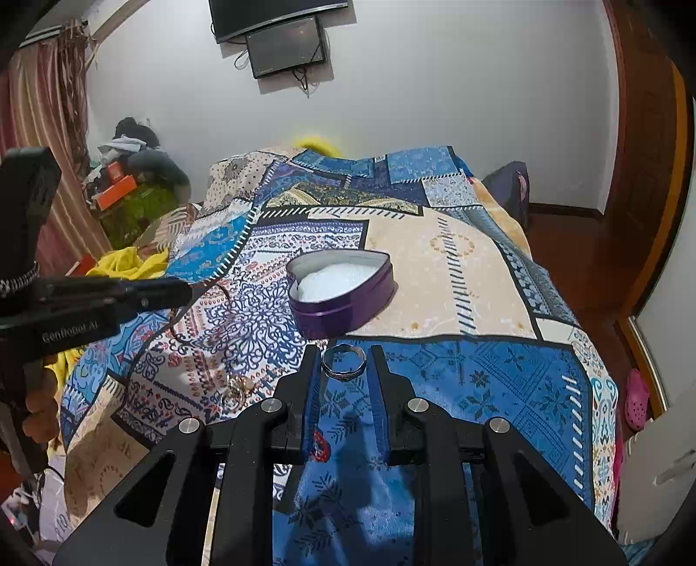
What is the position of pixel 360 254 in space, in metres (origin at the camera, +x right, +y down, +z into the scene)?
(0.021, -0.032, 0.258)

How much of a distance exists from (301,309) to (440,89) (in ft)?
4.721

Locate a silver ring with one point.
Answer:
[343, 362]

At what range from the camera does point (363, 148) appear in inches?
52.43

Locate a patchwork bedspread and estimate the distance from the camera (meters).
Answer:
(456, 270), 0.251 meters

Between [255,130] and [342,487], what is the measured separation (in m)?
1.629

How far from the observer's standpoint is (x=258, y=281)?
302 mm

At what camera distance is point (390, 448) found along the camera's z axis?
64 millimetres

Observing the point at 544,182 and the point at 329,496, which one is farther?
the point at 544,182

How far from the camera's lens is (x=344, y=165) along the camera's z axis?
82.2cm

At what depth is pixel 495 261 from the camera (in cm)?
25.4

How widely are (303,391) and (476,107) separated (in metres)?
1.578

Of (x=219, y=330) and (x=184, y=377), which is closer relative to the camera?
(x=184, y=377)

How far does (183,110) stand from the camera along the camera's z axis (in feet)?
3.932

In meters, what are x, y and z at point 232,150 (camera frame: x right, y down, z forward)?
(-0.645, -0.833, 1.392)

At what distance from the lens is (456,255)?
271mm

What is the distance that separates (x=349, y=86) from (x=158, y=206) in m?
1.357

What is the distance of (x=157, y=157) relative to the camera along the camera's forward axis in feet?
4.168

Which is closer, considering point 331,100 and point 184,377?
point 184,377
